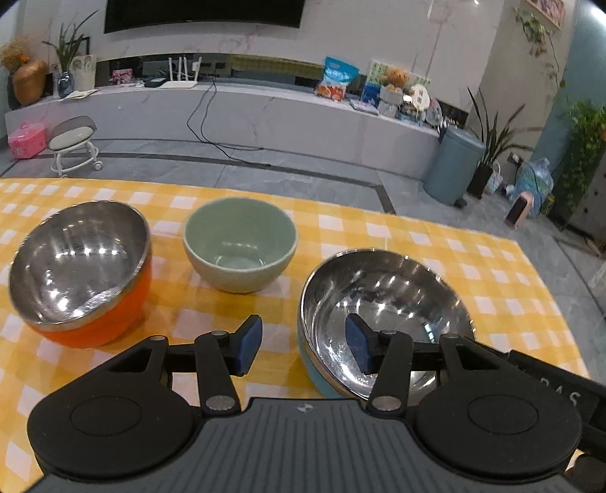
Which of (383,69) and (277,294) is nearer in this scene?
(277,294)

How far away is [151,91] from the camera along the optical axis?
1.151 m

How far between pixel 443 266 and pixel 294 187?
936mm

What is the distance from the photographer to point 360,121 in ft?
4.366

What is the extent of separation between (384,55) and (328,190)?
92.2 centimetres

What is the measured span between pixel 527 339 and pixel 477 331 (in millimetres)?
94

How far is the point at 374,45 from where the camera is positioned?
123.7 centimetres

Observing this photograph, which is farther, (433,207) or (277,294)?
(433,207)

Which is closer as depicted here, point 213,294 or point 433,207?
point 213,294

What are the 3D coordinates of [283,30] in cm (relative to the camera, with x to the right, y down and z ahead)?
(-11.6, -121.2, 118.8)

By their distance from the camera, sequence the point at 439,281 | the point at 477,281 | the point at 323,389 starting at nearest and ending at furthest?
the point at 323,389, the point at 439,281, the point at 477,281

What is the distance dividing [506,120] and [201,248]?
2.115 m

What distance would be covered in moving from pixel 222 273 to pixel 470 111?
1.954 meters

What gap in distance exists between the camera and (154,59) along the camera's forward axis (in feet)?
4.029

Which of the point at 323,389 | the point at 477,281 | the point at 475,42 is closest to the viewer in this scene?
the point at 323,389

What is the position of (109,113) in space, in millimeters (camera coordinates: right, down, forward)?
(-1123, -798, 1187)

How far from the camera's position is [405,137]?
54.17 inches

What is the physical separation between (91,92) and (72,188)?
153.5cm

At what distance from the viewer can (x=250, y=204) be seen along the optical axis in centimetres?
25.8

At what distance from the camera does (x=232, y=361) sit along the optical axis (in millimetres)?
87

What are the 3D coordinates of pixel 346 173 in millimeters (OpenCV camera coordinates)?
(216, -401, 1385)

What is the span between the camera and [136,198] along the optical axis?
0.309 metres

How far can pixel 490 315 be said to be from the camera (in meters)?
0.278
